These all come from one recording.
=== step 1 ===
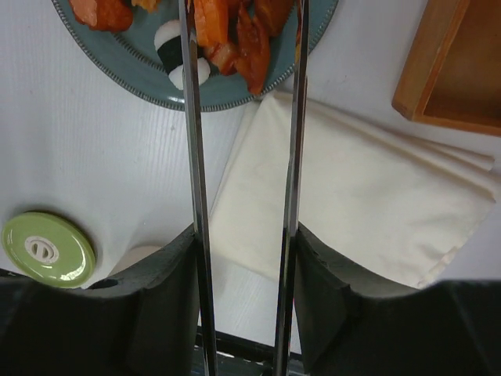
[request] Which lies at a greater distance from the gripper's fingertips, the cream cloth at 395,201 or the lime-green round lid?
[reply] the lime-green round lid
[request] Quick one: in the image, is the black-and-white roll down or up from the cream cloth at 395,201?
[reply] up
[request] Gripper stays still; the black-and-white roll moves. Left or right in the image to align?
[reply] right
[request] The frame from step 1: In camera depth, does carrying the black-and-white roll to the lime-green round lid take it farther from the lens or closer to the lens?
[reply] farther
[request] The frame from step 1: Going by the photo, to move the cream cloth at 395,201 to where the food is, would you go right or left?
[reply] left
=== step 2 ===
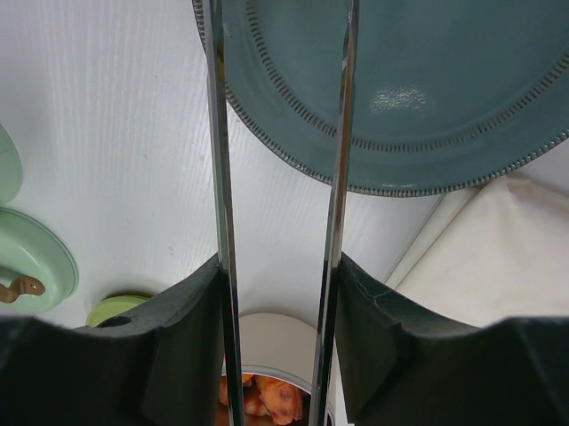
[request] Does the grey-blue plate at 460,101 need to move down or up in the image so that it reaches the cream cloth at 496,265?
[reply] down
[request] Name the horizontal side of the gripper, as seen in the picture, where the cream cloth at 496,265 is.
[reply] right
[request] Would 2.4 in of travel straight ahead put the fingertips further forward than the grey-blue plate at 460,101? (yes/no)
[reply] no
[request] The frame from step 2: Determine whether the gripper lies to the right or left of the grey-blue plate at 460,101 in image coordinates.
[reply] left
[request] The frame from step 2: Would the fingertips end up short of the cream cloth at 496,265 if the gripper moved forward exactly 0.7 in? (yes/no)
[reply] yes
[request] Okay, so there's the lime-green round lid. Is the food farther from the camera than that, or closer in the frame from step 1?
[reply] closer
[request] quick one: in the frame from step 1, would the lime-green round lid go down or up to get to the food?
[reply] up
